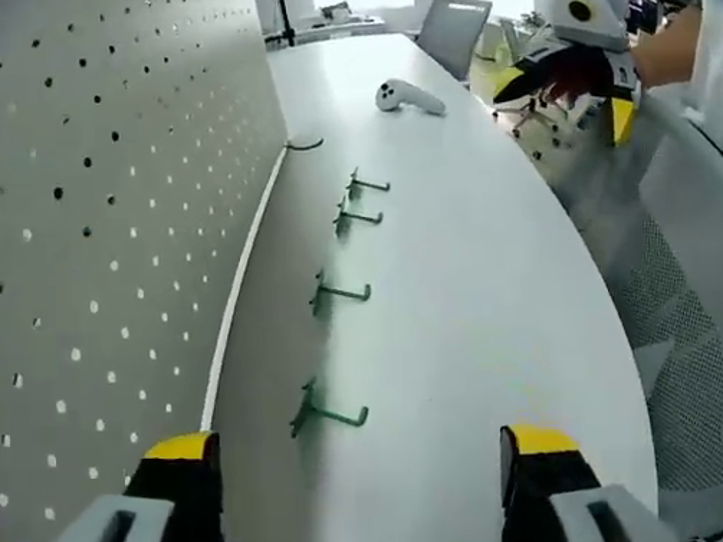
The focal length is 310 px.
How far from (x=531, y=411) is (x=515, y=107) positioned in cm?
277.4

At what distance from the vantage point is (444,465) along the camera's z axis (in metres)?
0.159

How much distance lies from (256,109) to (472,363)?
354mm

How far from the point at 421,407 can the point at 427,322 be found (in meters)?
0.066

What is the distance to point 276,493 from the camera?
15.4 centimetres

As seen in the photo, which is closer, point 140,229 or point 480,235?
point 140,229

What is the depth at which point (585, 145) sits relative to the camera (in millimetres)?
268

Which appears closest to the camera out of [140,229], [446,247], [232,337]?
[140,229]

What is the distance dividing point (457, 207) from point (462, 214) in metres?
0.012

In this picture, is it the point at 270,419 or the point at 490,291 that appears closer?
the point at 270,419

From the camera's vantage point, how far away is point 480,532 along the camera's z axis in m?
0.124

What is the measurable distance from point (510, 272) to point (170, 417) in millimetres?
287

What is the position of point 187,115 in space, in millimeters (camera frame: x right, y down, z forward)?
(-132, -122, 184)

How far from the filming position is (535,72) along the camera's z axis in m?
0.210

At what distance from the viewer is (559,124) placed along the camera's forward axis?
182.9 centimetres

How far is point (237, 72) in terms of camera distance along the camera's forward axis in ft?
0.846

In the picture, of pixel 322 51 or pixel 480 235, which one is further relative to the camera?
pixel 322 51

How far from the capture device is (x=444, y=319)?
0.226 metres

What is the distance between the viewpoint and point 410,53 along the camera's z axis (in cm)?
89.1

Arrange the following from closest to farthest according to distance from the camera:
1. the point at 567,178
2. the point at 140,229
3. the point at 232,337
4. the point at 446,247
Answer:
1. the point at 140,229
2. the point at 232,337
3. the point at 446,247
4. the point at 567,178

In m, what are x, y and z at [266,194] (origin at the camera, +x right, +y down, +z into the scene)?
(-0.116, -0.095, 0.353)

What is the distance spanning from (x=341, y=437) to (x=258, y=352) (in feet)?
0.308

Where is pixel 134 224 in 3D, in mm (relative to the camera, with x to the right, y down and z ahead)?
(-129, -29, 137)
